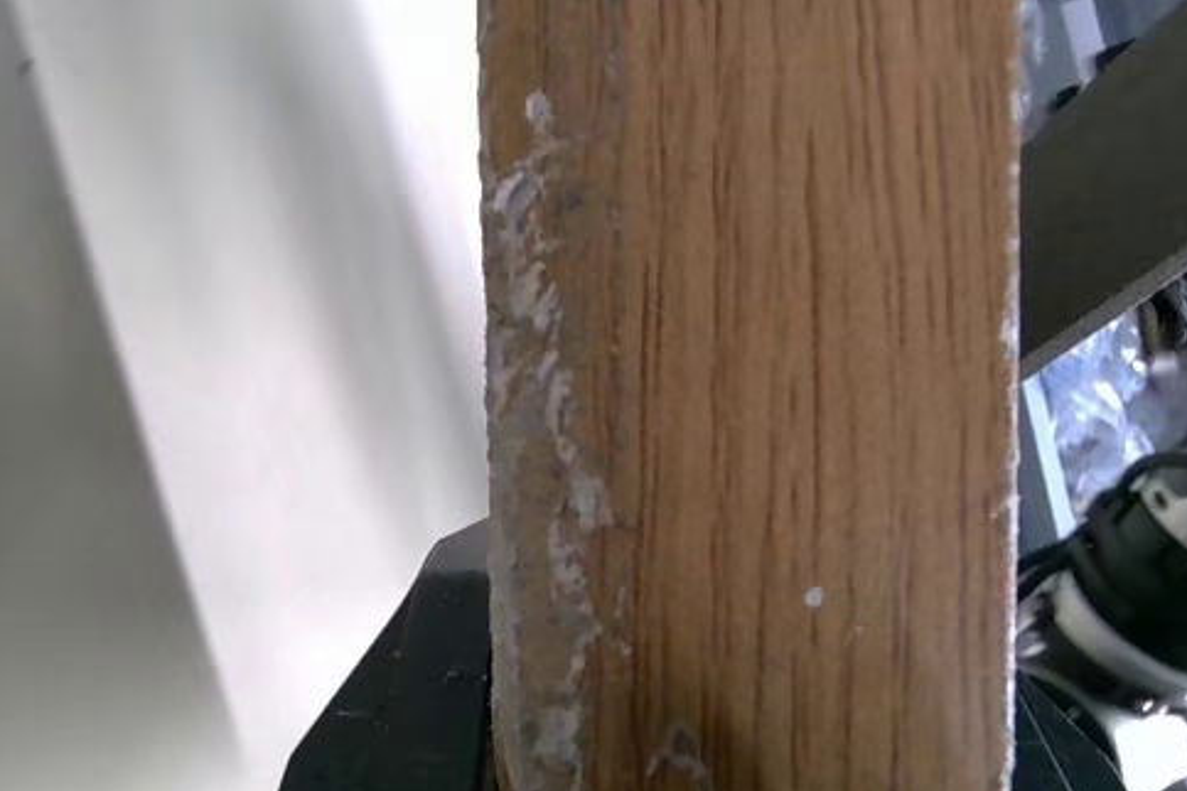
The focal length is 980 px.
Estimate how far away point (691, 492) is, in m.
0.06
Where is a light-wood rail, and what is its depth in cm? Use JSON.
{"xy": [763, 497], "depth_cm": 5.7}
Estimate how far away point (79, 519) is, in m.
0.13
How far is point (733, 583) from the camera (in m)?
0.06
